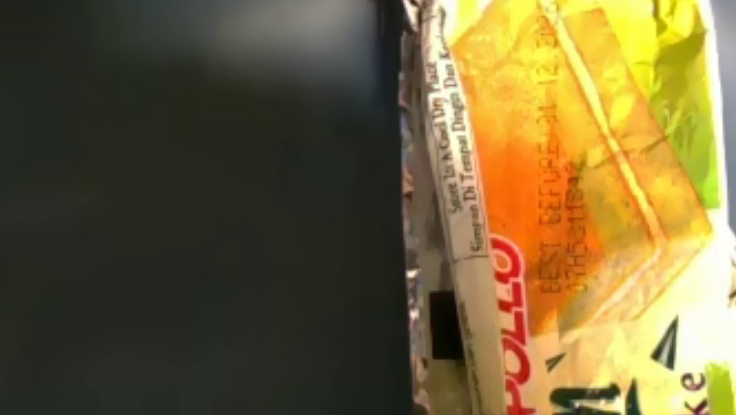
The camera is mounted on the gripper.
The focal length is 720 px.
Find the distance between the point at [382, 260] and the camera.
0.129m

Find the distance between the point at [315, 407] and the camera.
0.123m

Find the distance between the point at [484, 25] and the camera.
0.127m

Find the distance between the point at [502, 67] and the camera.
0.125m

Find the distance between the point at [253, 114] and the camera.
0.128m

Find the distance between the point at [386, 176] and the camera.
0.130m

